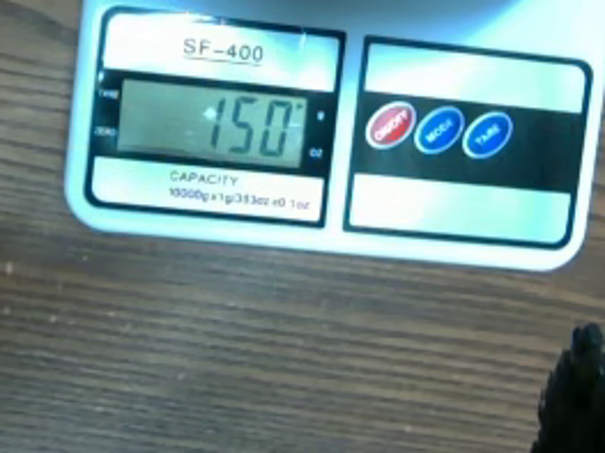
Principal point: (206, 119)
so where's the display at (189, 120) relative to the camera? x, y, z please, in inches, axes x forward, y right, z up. 8.2, -0.2, 0.0
